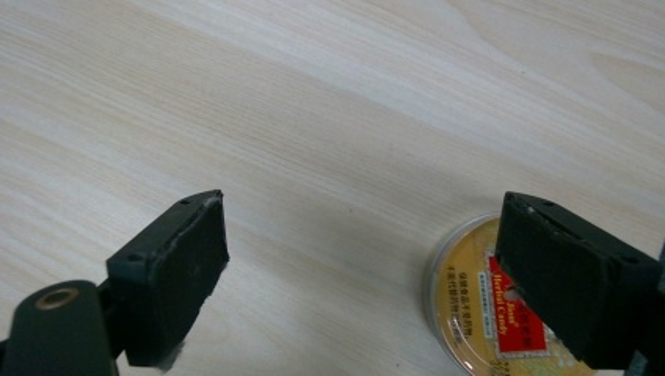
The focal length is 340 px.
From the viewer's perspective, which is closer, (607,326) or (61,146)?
(607,326)

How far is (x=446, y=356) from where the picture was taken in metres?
0.154

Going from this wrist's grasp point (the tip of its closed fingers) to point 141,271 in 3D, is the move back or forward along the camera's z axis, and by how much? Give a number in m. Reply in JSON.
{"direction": "back", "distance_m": 0.051}

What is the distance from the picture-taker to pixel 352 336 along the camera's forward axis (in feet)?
0.510

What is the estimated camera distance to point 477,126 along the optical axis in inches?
6.56

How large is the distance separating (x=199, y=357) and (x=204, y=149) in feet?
0.321

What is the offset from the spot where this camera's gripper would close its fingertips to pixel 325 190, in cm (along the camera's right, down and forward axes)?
(-1.2, -0.5, 5.2)

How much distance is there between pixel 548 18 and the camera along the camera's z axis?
173mm

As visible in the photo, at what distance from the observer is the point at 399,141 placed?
16.6 centimetres

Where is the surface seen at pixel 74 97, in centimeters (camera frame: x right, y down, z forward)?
(-13.1, -4.6, 17.2)

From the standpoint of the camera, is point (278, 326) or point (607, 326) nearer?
point (607, 326)

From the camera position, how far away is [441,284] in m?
0.135

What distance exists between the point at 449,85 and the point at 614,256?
0.125 metres

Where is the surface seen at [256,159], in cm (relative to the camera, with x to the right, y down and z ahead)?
(-3.7, -1.4, 16.7)

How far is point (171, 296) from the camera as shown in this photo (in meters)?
0.067

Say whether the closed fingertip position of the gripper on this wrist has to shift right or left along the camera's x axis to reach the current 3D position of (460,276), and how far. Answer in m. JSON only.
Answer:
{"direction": "right", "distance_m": 0.042}

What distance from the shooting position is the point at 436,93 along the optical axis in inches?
6.66

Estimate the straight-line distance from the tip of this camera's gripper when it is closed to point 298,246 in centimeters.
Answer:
5.8

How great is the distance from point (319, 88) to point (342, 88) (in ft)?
0.039

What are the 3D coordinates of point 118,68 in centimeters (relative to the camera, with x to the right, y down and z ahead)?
(-11.0, -6.1, 17.4)

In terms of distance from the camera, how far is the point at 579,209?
0.527 ft

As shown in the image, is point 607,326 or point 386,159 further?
point 386,159

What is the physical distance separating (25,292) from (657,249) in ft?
0.976

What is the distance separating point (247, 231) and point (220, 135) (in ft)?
0.161

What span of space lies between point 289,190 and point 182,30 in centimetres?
10.1
